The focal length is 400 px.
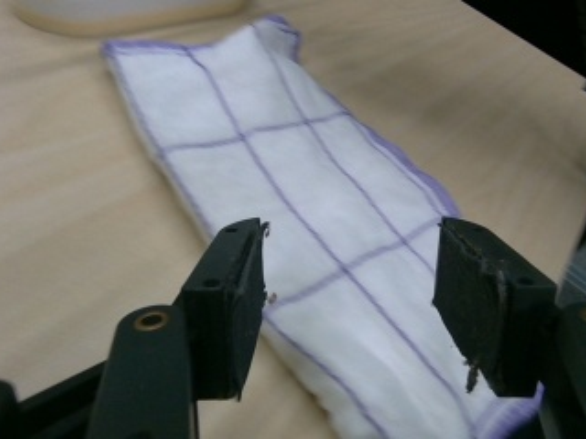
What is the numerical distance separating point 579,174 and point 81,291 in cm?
34.8

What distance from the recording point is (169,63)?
0.251m

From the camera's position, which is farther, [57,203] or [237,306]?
[57,203]

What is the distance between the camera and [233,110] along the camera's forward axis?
24.3cm

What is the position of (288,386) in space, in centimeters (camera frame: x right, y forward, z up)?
(-0.2, 15.4, -6.5)

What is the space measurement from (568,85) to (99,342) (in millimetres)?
488

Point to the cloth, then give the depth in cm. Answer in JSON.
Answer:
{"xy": [317, 220], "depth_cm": 20.7}

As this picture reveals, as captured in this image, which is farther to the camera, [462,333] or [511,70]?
[511,70]

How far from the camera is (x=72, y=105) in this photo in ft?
0.706

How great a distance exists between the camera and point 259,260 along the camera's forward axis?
92 millimetres

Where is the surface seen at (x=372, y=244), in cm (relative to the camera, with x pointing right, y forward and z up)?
(4.2, 20.6, -1.3)

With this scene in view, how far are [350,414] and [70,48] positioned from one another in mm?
250

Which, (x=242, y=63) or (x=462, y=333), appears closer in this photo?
(x=462, y=333)

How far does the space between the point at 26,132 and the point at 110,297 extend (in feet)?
0.324

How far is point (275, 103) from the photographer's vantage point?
0.257 m

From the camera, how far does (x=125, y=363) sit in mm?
58

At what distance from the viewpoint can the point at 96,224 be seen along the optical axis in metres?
0.176

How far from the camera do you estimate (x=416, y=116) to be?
293mm
